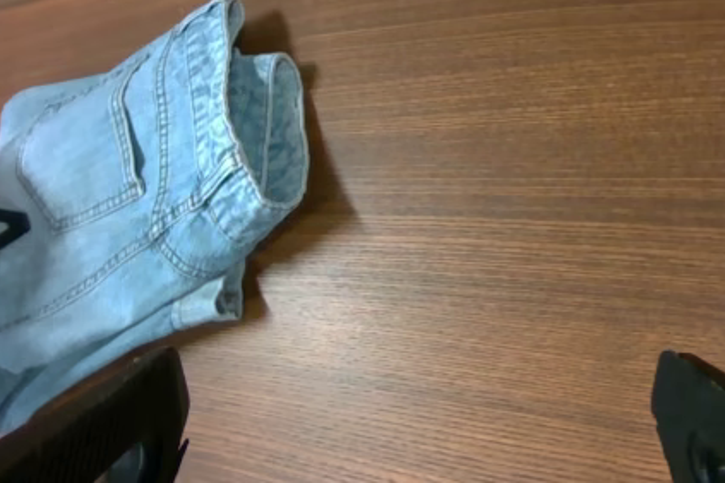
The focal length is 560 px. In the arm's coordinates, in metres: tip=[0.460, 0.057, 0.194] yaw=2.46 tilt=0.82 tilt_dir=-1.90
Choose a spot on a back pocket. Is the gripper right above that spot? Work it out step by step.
Back pocket: at (77, 158)
Where the gripper would land: (575, 367)
Gap right in the image ~ -0.342 m
Gap up in the image ~ 0.141 m
Image right, in the arm's axes = (cos(yaw), sin(yaw)) = (cos(2.46), sin(2.46)) = (-0.777, 0.630)
Image up, in the arm's axes = (-sin(yaw), cos(yaw)) = (-0.630, -0.777)
Move = gap right * image right + gap up * image up = -0.342 * (-0.777, 0.630) + 0.141 * (-0.630, -0.777) = (0.177, -0.325) m
New position = tip + move = (0.460, 0.057) + (0.177, -0.325) = (0.637, -0.268) m
Length of the move = sqrt(0.177**2 + (-0.325)**2) = 0.370 m
Lined up (within 0.02 m)? 0.370 >= 0.02, so no
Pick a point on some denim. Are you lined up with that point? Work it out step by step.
Denim: at (149, 165)
Where the gripper would land: (575, 367)
Gap right in the image ~ -0.268 m
Gap up in the image ~ 0.127 m
Image right, in the arm's axes = (cos(yaw), sin(yaw)) = (cos(2.46), sin(2.46)) = (-0.777, 0.630)
Image up, in the arm's axes = (-sin(yaw), cos(yaw)) = (-0.630, -0.777)
Move = gap right * image right + gap up * image up = -0.268 * (-0.777, 0.630) + 0.127 * (-0.630, -0.777) = (0.128, -0.268) m
New position = tip + move = (0.460, 0.057) + (0.128, -0.268) = (0.588, -0.211) m
Length of the move = sqrt(0.128**2 + (-0.268)**2) = 0.297 m
Lined up (within 0.02 m)? 0.297 >= 0.02, so no
